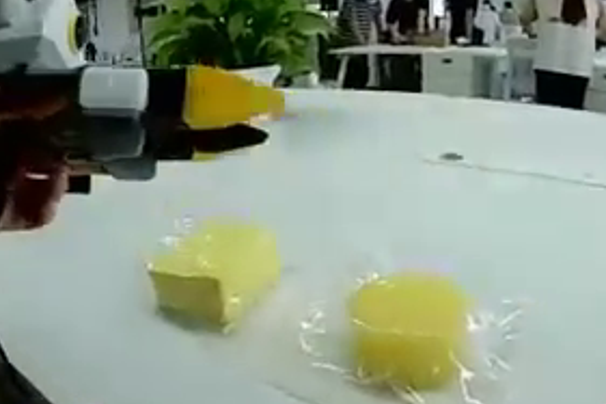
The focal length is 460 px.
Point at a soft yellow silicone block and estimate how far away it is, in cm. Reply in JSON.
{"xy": [408, 320], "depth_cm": 26.2}
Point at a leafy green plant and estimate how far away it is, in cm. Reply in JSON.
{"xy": [240, 24], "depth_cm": 75.0}
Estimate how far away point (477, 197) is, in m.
0.54
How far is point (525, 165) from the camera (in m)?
0.64
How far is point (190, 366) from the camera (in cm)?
28.0
